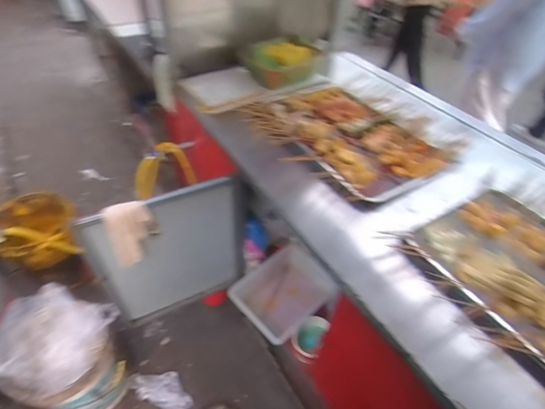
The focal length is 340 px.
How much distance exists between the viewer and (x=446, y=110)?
1.126m

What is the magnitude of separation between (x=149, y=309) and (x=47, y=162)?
1.539 m

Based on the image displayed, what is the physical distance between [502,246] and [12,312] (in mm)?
1392

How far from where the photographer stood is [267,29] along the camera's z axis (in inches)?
59.02

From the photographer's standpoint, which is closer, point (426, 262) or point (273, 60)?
point (426, 262)

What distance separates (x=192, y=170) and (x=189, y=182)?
55 mm

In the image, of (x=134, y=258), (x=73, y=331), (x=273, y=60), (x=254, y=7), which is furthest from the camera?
(x=254, y=7)

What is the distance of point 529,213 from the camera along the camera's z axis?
813mm

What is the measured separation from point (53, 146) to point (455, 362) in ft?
8.332

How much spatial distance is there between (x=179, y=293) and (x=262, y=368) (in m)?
0.435

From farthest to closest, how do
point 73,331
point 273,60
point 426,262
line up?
point 273,60 > point 73,331 > point 426,262

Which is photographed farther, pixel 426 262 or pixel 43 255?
pixel 43 255

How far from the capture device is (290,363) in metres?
1.317

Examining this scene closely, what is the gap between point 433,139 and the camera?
3.463 ft

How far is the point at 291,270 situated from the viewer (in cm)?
139.7

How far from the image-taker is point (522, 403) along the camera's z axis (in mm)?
573

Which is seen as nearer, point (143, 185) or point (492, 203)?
point (492, 203)

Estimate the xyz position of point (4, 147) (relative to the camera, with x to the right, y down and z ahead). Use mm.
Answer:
(-1756, -376, 2209)

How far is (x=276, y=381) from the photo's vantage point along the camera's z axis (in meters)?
1.295

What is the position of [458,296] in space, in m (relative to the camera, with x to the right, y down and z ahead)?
(0.364, 0.179, 0.657)

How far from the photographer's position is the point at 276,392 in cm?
127.3

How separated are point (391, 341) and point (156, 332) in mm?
1061

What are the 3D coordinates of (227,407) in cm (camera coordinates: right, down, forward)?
(-16.5, 73.4, 121.8)
